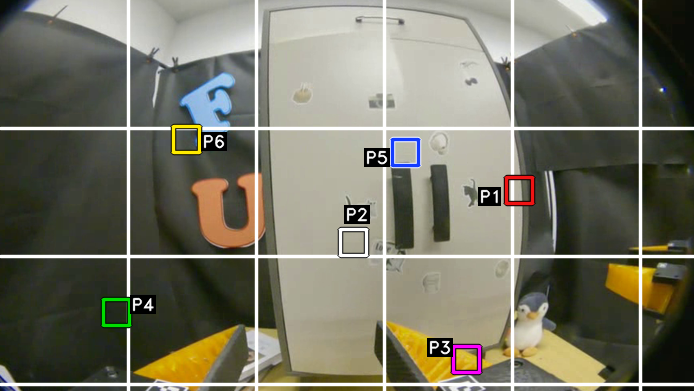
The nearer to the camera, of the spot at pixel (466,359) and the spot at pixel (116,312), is the spot at pixel (466,359).
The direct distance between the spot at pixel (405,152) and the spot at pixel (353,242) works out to 19.7 centimetres.
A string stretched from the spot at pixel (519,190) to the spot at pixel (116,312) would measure 123.0 centimetres.
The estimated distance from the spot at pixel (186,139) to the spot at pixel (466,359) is 118.4 centimetres.
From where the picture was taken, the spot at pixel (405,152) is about 43.0 centimetres away.
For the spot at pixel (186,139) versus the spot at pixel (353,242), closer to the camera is the spot at pixel (353,242).
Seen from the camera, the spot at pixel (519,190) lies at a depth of 43.6 centimetres.
